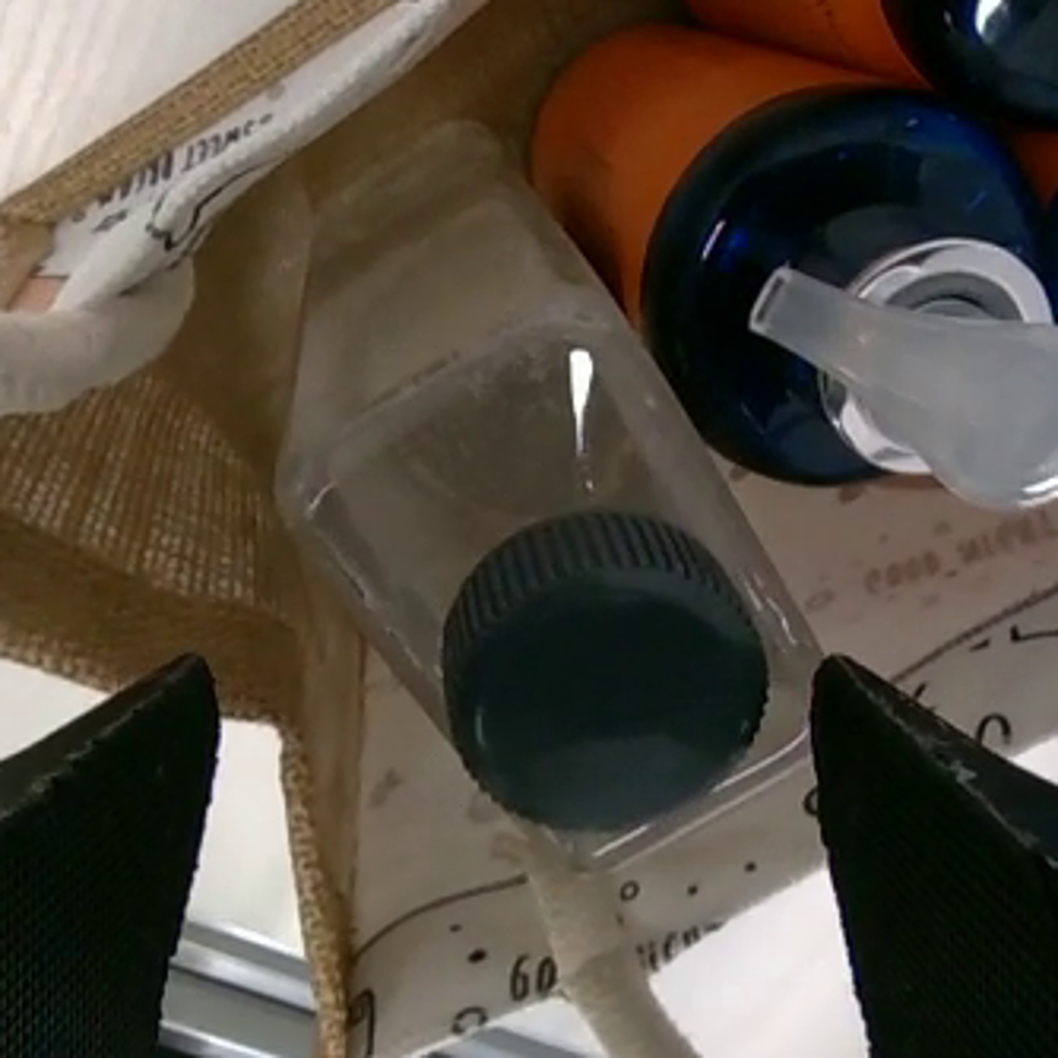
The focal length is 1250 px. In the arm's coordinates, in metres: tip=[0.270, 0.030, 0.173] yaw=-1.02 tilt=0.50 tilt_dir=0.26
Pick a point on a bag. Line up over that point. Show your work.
Bag: at (99, 540)
Where the gripper would land: (507, 679)
Gap right in the picture ≈ -0.052 m
Gap up in the picture ≈ 0.003 m
Picture right, in the arm's axes = (cos(yaw), sin(yaw)) = (cos(-1.02), sin(-1.02)) = (0.523, -0.852)
Picture up, in the arm's axes = (-sin(yaw), cos(yaw)) = (0.852, 0.523)
Move = gap right × picture right + gap up × picture up = -0.052 × (0.523, -0.852) + 0.003 × (0.852, 0.523) = (-0.025, 0.046) m
Goal = tip + move = (0.270, 0.030) + (-0.025, 0.046) = (0.245, 0.076) m
Distance to move = √((-0.025)² + 0.046²) = 0.052 m
Lined up already (within 0.02 m)? 0.052 ≥ 0.02, so no
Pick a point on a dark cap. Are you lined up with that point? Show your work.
Dark cap: at (606, 673)
Where the gripper would land: (507, 679)
Gap right in the picture ≈ 0.008 m
Gap up in the picture ≈ 0.009 m
Picture right, in the arm's axes = (cos(yaw), sin(yaw)) = (cos(-1.02), sin(-1.02)) = (0.523, -0.852)
Picture up, in the arm's axes = (-sin(yaw), cos(yaw)) = (0.852, 0.523)
Move = gap right × picture right + gap up × picture up = 0.008 × (0.523, -0.852) + 0.009 × (0.852, 0.523) = (0.012, -0.002) m
Goal = tip + move = (0.270, 0.030) + (0.012, -0.002) = (0.282, 0.028) m
Distance to move = √(0.012² + (-0.002)²) = 0.012 m
Lined up (within 0.02 m)? 0.012 < 0.02, so yes
